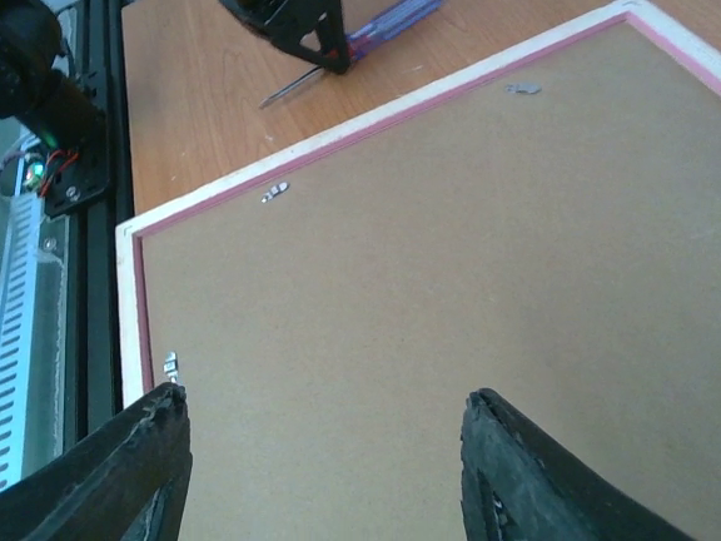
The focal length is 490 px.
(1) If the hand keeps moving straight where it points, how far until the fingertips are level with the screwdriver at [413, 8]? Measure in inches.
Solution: About 16.1 in.
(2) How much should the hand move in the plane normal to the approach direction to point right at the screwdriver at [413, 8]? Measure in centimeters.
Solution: 7.6 cm to the right and 5.3 cm up.
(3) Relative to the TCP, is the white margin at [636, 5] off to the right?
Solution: Yes.
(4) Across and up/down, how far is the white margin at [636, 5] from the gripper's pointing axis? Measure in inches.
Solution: 8.9 in to the right and 2.3 in up.
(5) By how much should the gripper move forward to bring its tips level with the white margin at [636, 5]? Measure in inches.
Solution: About 12.9 in.
